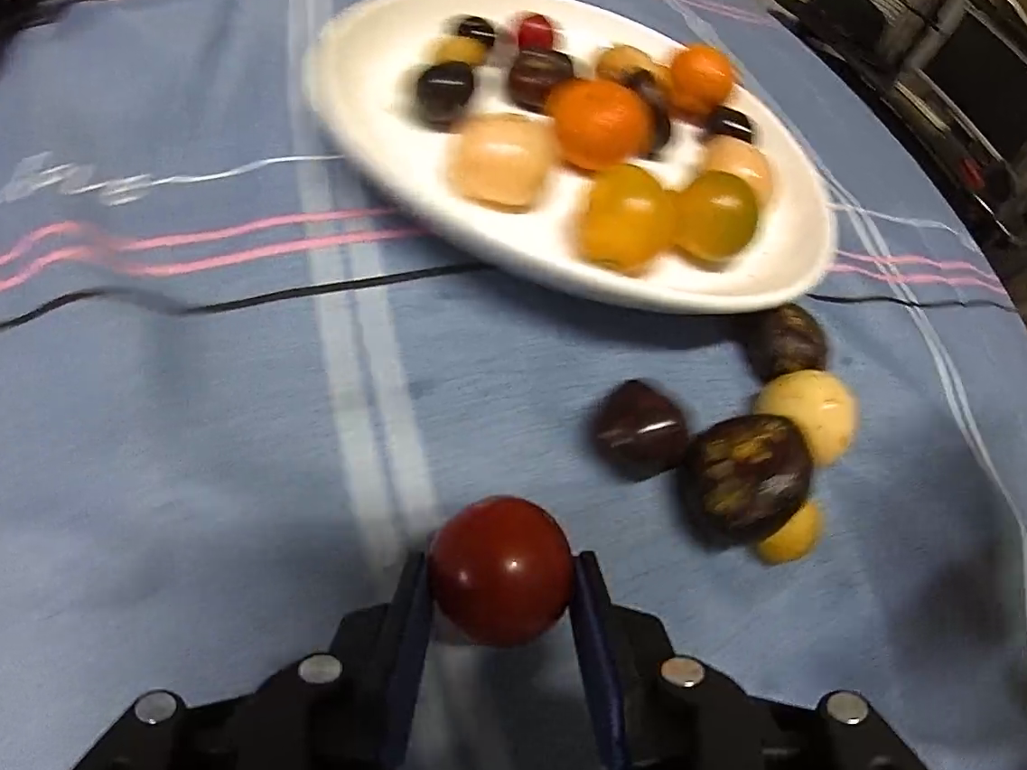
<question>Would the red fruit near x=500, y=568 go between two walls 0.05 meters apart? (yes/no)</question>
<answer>Yes</answer>
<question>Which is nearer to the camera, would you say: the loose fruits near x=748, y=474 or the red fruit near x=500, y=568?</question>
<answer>red fruit</answer>
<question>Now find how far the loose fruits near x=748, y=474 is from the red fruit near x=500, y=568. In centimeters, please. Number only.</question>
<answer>8.7</answer>
